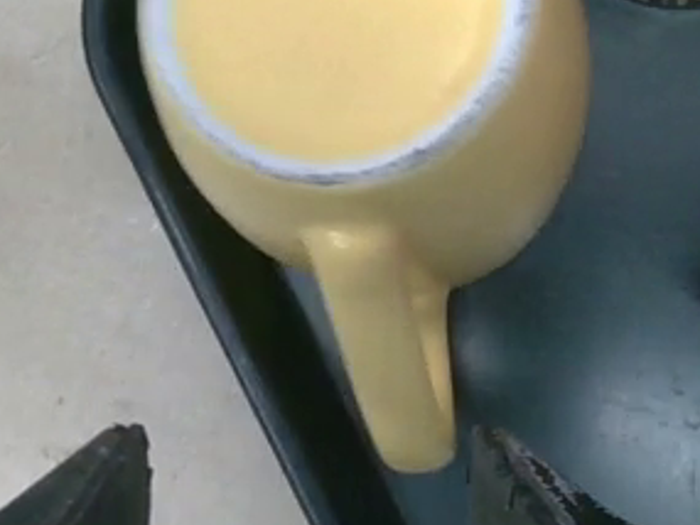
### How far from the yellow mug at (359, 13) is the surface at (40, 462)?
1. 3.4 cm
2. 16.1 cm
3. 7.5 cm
2

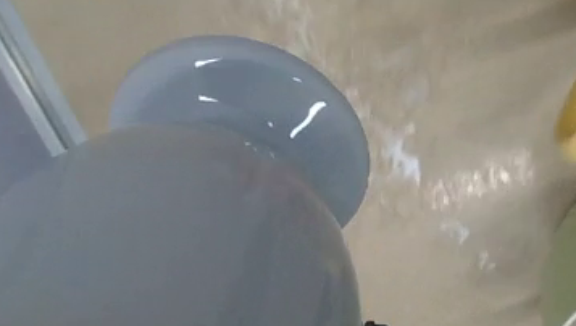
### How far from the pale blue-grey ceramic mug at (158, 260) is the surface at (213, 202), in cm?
1.7 cm

